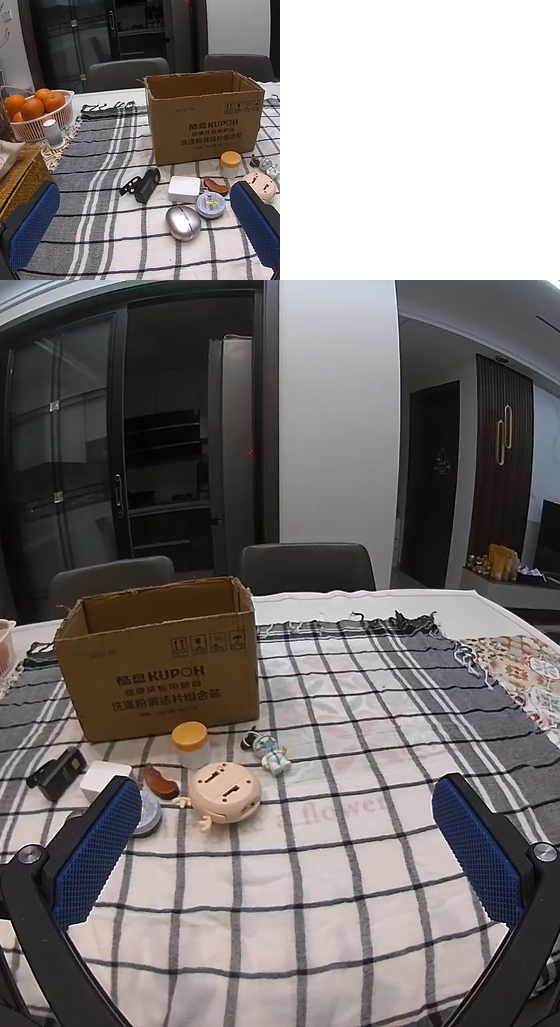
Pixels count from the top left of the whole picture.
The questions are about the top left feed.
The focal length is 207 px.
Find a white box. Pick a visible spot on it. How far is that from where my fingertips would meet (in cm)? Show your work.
Where the fingertips would meet: at (144, 177), depth: about 13.1 cm
White box: at (184, 189), depth: about 33.9 cm
Forward = object depth - fingertip depth = 33.9 - 13.1 = 20.8 cm
Right of the fingertips: about 6.9 cm
Down from the fingertips: about 7.7 cm
Straight-line distance = sqrt(forward^2 + right^2 + down^2) = sqrt(20.8^2 + 6.9^2 + 7.7^2) = 23.2 cm
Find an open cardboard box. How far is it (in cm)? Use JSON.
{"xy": [204, 117], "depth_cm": 37.5}
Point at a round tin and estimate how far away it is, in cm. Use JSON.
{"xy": [212, 205], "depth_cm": 30.3}
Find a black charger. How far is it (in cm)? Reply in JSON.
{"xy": [147, 184], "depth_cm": 35.0}
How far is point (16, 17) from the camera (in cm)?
139.4
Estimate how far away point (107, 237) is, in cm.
28.7
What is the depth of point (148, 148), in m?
0.487
